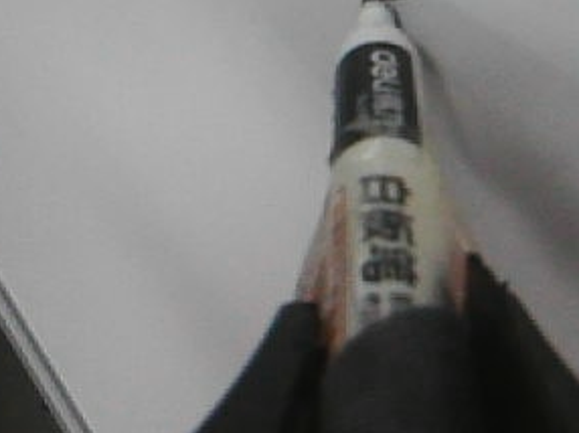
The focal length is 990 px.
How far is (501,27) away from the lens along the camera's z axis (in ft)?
0.584

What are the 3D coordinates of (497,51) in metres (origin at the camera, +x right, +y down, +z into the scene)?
(0.038, -0.030, 0.181)

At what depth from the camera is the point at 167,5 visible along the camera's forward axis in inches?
9.73

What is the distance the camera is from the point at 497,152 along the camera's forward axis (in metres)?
0.190

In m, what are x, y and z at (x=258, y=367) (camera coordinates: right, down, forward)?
(-0.003, 0.014, 0.098)

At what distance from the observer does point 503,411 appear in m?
0.090

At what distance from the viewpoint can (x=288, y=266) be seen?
0.246m

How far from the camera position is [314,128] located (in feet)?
0.732

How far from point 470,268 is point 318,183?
108mm

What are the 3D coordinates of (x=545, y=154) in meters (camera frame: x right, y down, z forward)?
(0.047, -0.011, 0.181)

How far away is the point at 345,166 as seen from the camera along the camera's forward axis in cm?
13.2

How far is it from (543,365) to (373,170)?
1.72 inches

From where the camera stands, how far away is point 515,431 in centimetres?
8.6

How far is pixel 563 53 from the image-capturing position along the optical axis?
0.170 metres

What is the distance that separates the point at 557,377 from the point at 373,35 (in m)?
0.081

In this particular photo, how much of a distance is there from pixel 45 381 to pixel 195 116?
158 mm
